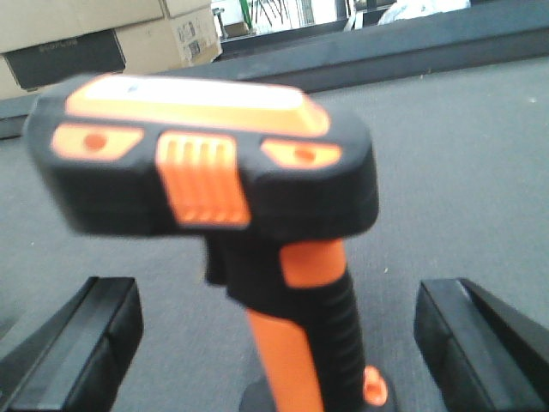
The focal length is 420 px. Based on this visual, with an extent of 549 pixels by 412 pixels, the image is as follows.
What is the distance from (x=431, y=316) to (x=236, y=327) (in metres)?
0.21

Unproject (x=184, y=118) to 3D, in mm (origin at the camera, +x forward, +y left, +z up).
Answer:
(132, 28, 24)

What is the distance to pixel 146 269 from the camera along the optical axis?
376 millimetres

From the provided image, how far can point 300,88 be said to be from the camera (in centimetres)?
72.5

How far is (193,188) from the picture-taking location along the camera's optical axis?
125mm

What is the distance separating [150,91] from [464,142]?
1.307ft

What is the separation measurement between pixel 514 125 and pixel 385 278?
278 millimetres

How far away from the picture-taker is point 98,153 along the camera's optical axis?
0.399 ft

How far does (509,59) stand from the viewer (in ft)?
2.09

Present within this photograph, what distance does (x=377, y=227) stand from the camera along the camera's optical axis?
0.35m

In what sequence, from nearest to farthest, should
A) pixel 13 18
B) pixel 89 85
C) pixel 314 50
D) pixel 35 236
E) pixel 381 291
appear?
pixel 89 85
pixel 381 291
pixel 35 236
pixel 314 50
pixel 13 18

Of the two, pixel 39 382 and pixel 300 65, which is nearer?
pixel 39 382

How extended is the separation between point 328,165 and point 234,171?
0.03 meters

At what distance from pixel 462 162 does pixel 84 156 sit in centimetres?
38.3

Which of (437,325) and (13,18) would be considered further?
(13,18)

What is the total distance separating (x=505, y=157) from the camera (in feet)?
1.34

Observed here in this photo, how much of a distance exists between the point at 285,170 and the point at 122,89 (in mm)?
63

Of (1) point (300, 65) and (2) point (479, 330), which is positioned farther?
(1) point (300, 65)

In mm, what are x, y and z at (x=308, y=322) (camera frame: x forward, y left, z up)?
(164, -13, -50)

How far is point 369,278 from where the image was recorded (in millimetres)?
305

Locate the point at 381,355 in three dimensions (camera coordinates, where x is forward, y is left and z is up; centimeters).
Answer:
(24.8, -6.3, -9.4)

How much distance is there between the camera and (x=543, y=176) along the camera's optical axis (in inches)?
14.46

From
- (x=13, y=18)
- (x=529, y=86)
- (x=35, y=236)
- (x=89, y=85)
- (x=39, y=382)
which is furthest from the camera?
(x=13, y=18)
